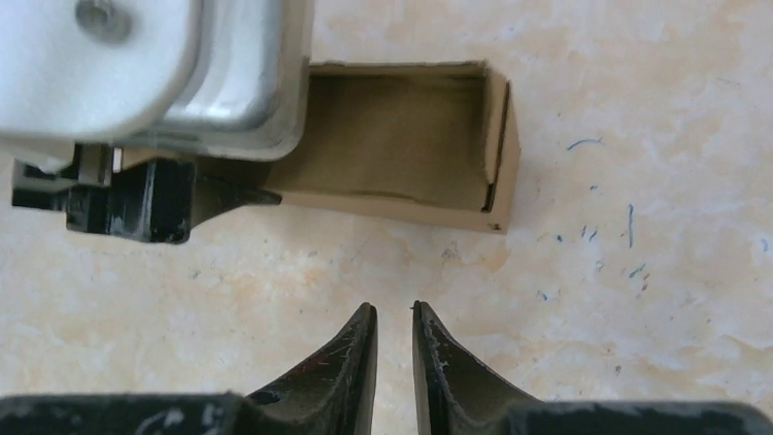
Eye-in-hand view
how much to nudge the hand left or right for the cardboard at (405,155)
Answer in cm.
right: 0.3

